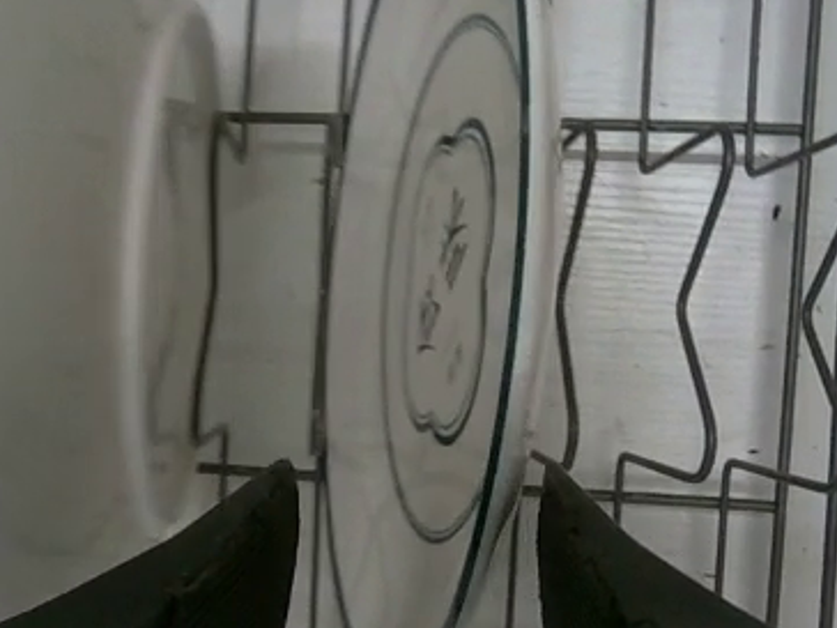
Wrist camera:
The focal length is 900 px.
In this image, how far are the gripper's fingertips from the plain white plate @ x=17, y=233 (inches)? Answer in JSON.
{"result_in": 3}

